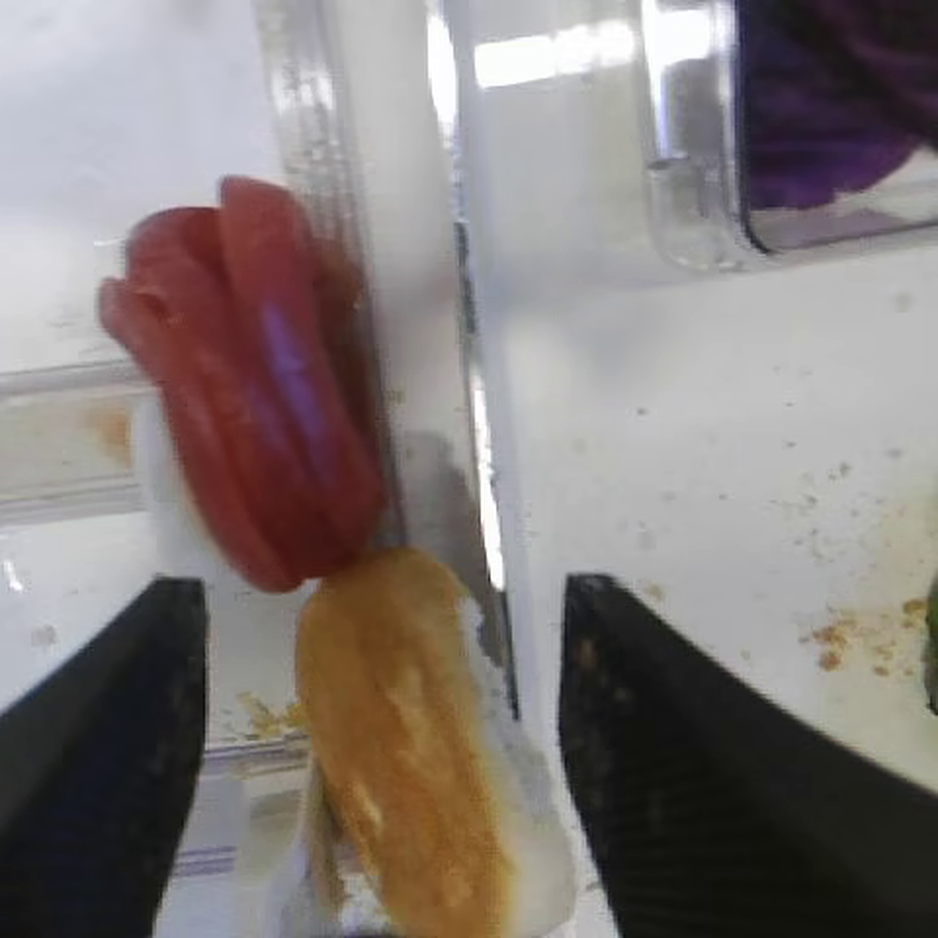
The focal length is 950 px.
How far from the tips of my gripper is the tan-and-white slice seen at (x=405, y=765)? In mm, please. Just the number.
Answer:
82
